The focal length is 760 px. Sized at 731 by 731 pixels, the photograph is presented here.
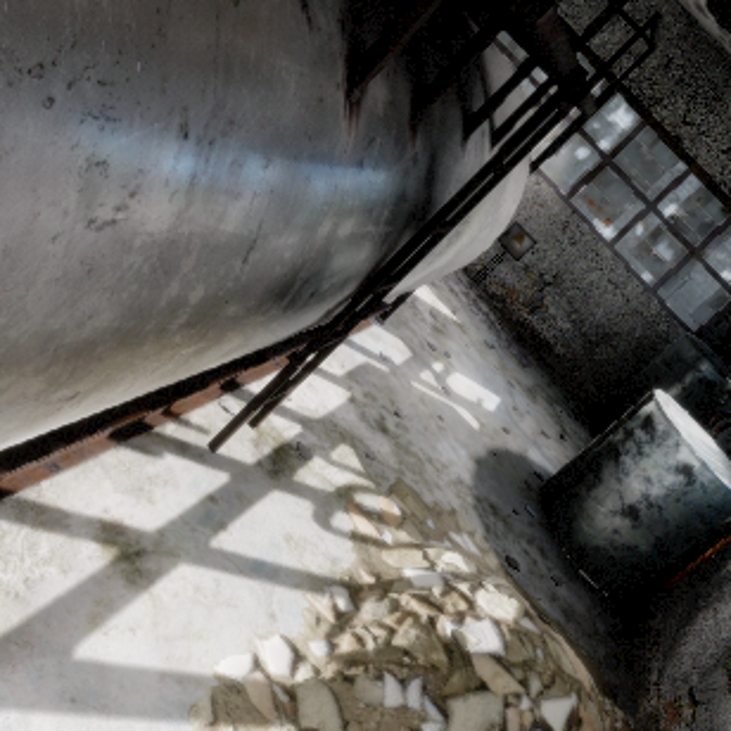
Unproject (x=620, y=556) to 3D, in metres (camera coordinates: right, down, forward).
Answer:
(3.28, 2.43, 9.35)

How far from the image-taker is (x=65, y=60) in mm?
1967

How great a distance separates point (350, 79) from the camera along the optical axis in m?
3.56

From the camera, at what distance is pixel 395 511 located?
24.7 ft

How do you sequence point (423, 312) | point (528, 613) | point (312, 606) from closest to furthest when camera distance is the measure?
point (312, 606) < point (528, 613) < point (423, 312)

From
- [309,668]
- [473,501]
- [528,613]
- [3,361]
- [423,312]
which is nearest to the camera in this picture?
[3,361]

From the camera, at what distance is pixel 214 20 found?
250 centimetres

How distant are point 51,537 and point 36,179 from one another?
3308 millimetres

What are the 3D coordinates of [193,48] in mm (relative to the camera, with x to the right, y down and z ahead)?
(-503, -977, 2423)

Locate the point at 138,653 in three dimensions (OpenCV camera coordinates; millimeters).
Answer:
(-1209, 1607, 4685)

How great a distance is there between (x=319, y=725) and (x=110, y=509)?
1892 mm

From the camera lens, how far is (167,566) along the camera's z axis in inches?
207

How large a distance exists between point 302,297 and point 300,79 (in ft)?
4.90

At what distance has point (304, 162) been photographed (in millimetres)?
3358

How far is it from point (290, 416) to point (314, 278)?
3.38m

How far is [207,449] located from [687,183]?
35073mm

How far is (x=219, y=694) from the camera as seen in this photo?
4807 mm

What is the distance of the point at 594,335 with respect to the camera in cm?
1564

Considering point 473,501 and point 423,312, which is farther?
point 423,312

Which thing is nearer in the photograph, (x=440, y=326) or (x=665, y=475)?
(x=665, y=475)

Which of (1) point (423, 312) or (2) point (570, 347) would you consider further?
(2) point (570, 347)

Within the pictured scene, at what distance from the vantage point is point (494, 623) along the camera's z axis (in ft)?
19.5

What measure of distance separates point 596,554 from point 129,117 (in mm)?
8638
